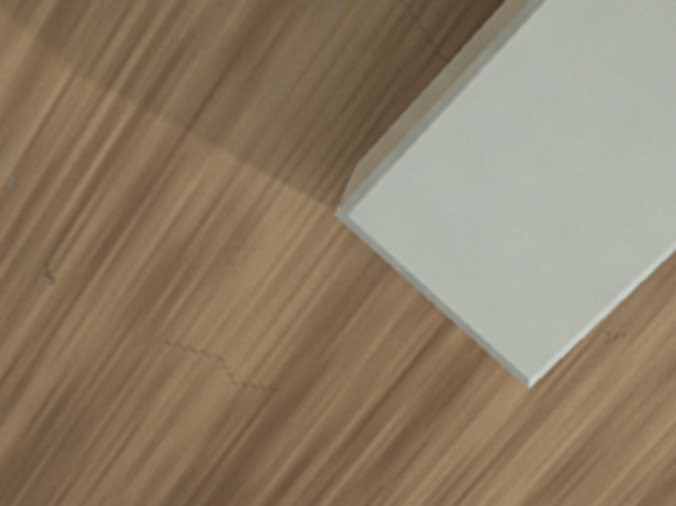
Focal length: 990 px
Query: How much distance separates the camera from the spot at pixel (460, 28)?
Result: 15.0 cm
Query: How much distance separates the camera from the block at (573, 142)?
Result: 11.4 cm
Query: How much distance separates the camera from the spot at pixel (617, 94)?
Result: 11.2 cm
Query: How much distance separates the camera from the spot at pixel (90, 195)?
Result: 16.2 cm
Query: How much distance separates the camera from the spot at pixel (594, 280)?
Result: 11.8 cm
